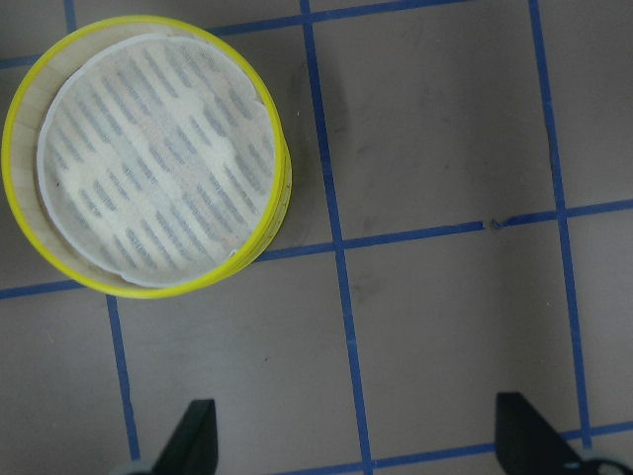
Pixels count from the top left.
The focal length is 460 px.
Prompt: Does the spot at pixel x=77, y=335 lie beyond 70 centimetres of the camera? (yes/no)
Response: No.

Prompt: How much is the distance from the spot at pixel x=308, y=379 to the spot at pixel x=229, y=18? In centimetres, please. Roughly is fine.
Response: 38 centimetres.

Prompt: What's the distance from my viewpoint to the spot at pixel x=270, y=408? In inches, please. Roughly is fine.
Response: 19 inches.

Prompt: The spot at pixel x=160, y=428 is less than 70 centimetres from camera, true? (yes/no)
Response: Yes.

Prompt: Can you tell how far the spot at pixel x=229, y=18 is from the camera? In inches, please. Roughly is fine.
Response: 18 inches.

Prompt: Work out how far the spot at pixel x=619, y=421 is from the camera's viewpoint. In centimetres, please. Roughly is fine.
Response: 49 centimetres.

